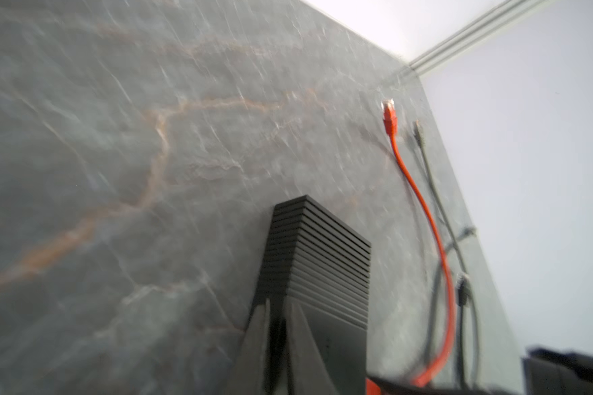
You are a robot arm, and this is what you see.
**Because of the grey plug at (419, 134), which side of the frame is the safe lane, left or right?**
Left.

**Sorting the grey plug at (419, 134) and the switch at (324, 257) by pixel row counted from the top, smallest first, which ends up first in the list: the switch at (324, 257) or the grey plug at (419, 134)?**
The grey plug.

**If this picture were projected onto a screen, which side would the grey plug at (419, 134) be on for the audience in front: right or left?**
Right.

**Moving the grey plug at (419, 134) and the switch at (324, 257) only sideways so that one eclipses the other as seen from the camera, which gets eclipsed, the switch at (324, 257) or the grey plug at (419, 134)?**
The grey plug.

